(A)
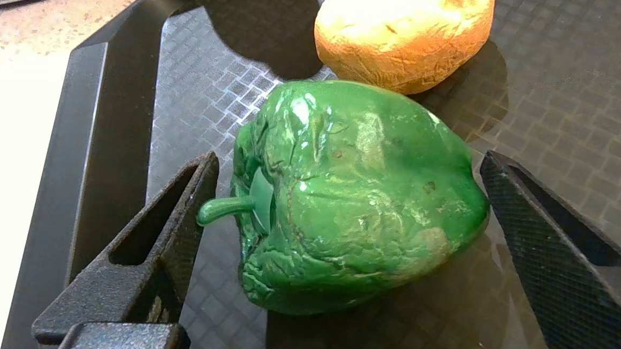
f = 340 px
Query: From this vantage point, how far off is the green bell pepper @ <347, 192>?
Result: The green bell pepper @ <347, 192> sits about 0.082 meters away.
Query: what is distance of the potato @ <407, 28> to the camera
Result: It's 0.141 meters away.
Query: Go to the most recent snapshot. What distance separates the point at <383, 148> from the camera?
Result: Depth: 0.090 meters.
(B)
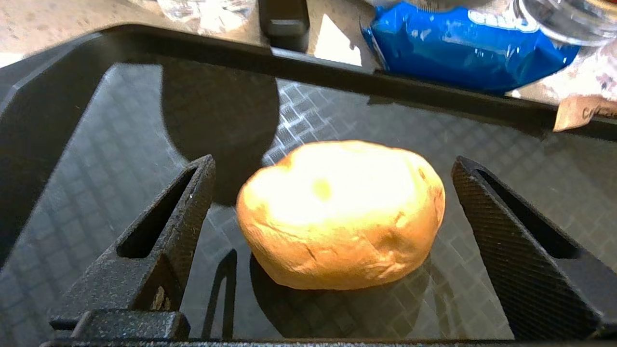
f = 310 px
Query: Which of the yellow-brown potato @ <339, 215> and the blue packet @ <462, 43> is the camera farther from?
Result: That would be the blue packet.
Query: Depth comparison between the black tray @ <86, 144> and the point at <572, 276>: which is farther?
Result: The black tray @ <86, 144> is more distant.
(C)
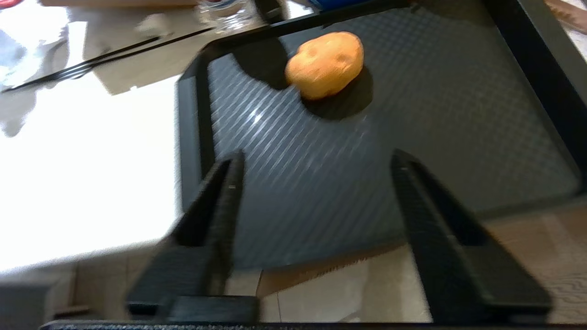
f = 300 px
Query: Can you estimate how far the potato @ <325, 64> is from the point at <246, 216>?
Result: Looks like 0.182 meters.
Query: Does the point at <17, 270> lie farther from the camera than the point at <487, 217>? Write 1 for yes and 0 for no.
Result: 1
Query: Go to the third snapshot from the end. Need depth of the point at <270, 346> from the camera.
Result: Maybe 0.147 meters.
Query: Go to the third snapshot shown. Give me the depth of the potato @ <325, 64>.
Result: 0.315 meters from the camera.
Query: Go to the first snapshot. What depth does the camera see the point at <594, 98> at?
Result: 0.165 meters from the camera.
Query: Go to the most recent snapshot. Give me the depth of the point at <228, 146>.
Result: That's 0.356 meters.
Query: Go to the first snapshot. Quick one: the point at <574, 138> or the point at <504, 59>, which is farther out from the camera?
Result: The point at <504, 59>.
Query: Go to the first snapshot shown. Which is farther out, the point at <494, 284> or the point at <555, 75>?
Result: The point at <555, 75> sits farther back.
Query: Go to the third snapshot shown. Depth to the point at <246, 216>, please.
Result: That's 0.316 meters.
